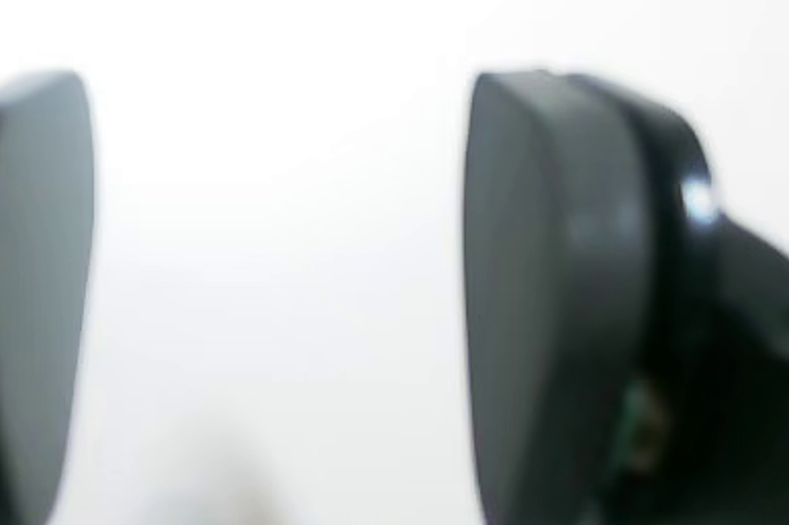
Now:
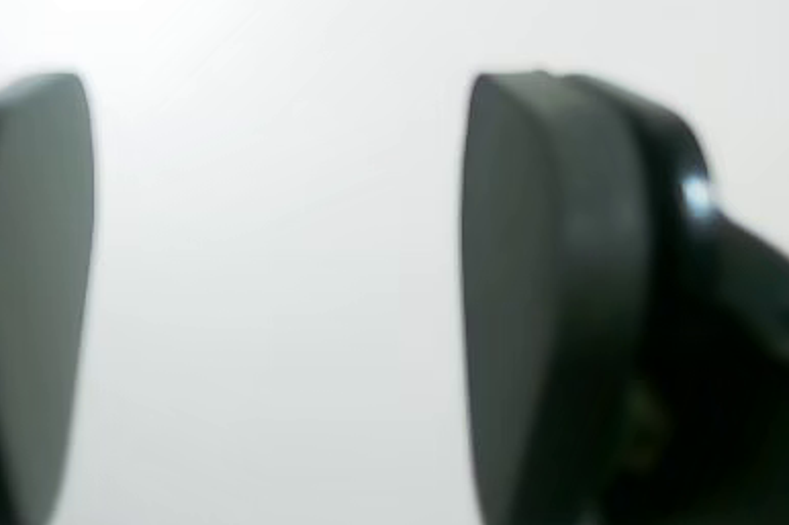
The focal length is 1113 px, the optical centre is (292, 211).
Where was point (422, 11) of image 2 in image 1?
out of view
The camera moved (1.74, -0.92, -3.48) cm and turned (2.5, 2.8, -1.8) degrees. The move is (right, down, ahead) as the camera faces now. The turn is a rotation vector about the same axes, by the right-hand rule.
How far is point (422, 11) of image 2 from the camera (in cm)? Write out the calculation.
Match in image 1: out of view, so can't triangulate
Depth ≈ 26.0 cm
